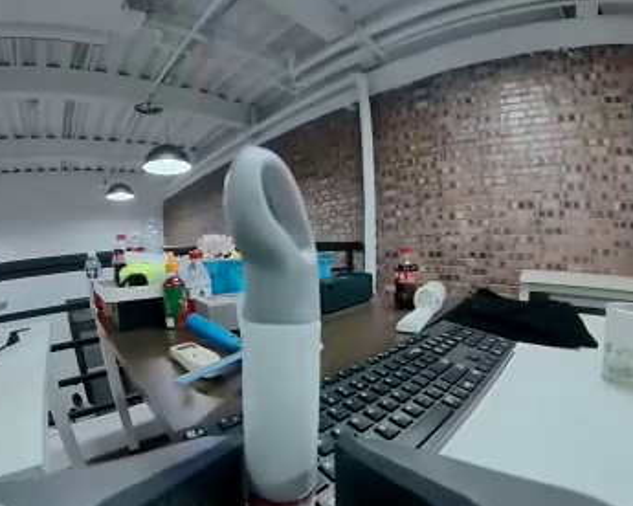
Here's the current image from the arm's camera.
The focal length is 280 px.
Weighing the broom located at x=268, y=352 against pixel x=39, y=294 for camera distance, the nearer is the broom located at x=268, y=352.
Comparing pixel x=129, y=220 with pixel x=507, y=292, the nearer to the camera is pixel x=507, y=292.
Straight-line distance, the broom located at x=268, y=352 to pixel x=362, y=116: 2.70 meters.
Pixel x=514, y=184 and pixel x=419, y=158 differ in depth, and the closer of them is pixel x=514, y=184.
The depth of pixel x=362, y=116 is 2.43 meters.
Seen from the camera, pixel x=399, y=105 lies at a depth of 2.35 meters.
